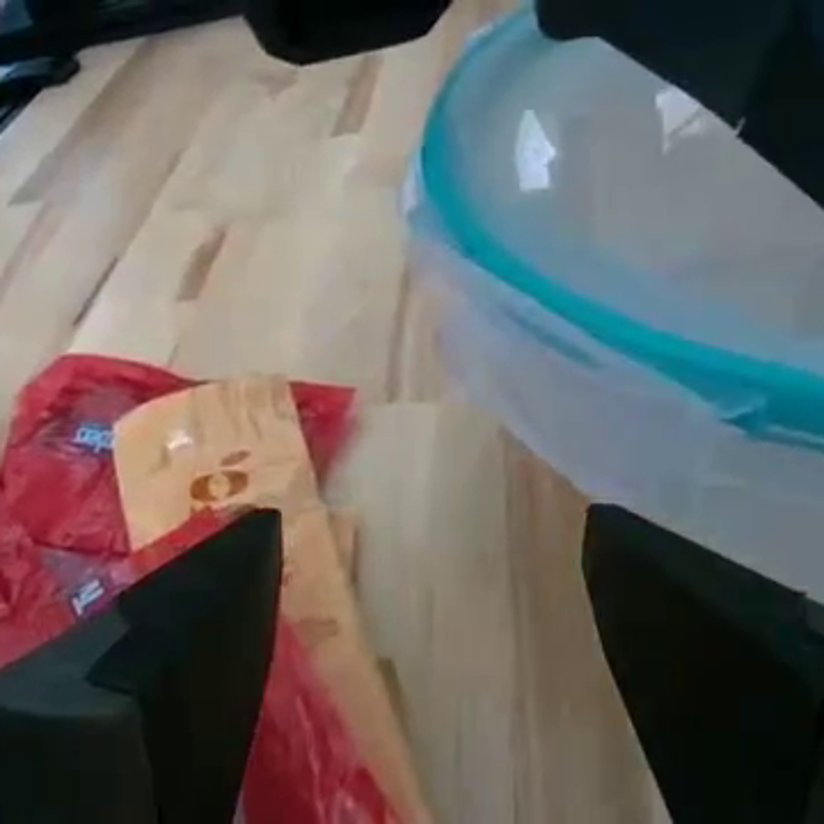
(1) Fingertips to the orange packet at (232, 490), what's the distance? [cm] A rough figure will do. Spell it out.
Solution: eight centimetres
